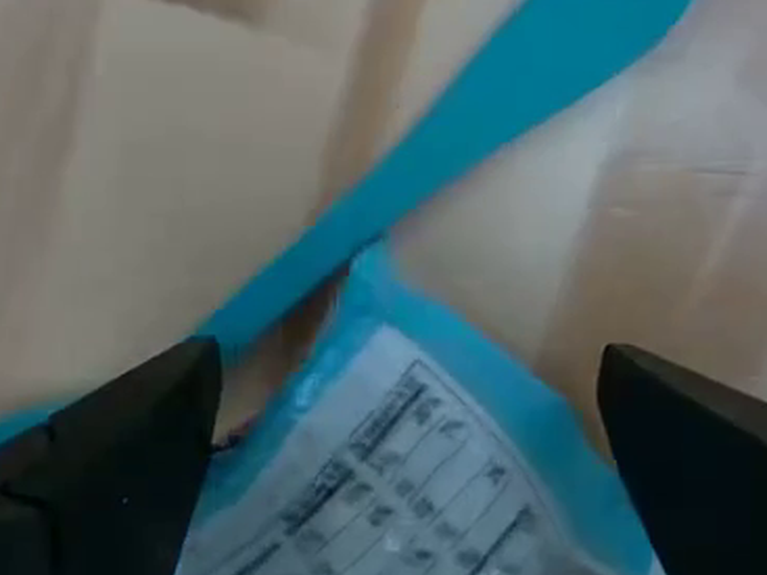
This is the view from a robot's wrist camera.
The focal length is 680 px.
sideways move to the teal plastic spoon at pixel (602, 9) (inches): 1.1 to the right
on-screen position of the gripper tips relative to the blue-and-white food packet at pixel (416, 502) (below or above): above
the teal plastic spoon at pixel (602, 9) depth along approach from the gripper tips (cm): 1.4
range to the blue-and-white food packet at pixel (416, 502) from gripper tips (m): 0.025
